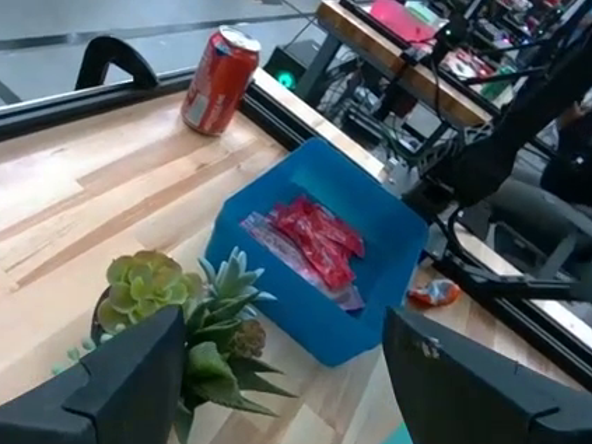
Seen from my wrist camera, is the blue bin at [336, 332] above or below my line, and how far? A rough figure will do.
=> Target offset 15cm down.
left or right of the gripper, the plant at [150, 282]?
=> I'm going with left.
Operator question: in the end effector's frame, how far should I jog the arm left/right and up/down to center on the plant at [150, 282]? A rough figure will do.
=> Shift 7cm left and 6cm down.
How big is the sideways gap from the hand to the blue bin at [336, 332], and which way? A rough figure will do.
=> 7cm right or so.
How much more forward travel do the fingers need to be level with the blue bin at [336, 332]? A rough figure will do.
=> 25cm along the approach axis.
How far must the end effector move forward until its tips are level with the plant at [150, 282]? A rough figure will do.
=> Looks like 17cm.
